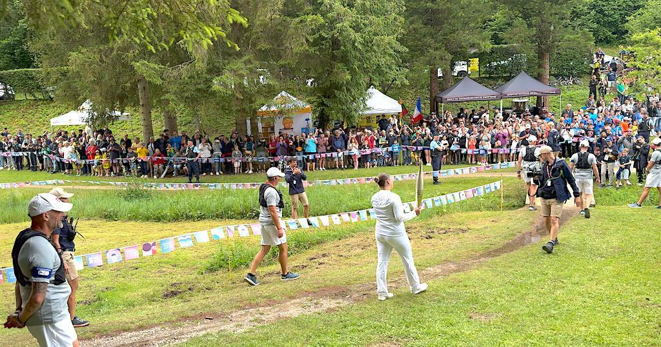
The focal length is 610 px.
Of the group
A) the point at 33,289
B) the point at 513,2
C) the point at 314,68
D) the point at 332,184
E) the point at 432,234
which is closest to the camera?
the point at 33,289

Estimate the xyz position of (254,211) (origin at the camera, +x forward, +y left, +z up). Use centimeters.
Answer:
(1723, 215, -107)

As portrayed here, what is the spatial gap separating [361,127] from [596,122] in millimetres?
10856

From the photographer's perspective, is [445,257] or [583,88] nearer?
[445,257]

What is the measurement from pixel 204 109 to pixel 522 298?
53.8 feet

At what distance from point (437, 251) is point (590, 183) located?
17.3 ft

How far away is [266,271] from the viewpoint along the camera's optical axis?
11.2 metres

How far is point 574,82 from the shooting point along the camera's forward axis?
43156 millimetres

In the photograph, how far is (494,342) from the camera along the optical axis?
6.88 meters

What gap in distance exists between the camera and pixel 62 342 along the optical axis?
5406 millimetres

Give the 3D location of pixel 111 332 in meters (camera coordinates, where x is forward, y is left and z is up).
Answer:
(7.94, 2.86, -2.08)

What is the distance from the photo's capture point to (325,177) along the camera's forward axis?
23.2 m

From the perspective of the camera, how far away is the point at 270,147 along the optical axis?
84.3 ft

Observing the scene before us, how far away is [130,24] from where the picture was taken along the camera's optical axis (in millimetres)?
10109

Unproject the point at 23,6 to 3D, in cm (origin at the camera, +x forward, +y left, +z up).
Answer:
(984, 497, 270)

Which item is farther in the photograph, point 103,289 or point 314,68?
point 314,68

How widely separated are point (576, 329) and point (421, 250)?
508cm

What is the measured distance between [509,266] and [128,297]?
21.1 feet

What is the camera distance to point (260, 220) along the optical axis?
992 centimetres

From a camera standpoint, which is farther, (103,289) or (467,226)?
(467,226)

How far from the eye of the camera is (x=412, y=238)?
13.2m

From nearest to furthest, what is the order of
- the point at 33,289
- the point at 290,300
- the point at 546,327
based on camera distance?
1. the point at 33,289
2. the point at 546,327
3. the point at 290,300

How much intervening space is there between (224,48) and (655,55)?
70.6 feet
